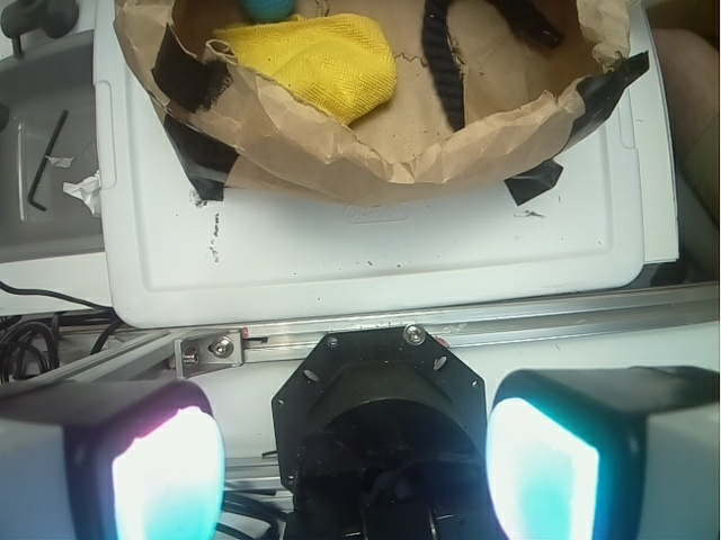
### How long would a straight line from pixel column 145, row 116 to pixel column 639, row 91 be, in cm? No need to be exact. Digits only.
38

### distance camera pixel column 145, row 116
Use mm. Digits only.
270

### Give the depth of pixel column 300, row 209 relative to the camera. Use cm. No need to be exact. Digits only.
27

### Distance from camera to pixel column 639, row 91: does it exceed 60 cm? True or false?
False.

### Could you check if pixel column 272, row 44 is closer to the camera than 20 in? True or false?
True.

